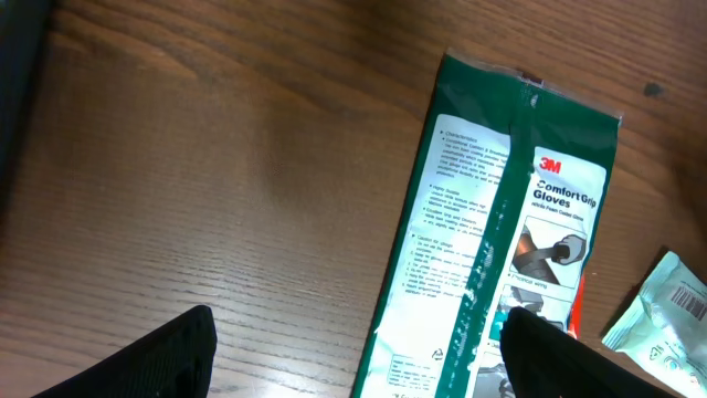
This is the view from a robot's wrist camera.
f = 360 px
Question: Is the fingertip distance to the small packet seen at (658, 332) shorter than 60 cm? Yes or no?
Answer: Yes.

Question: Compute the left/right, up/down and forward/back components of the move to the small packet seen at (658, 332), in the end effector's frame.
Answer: 22.9 cm to the right / 13.7 cm down / 12.7 cm forward.

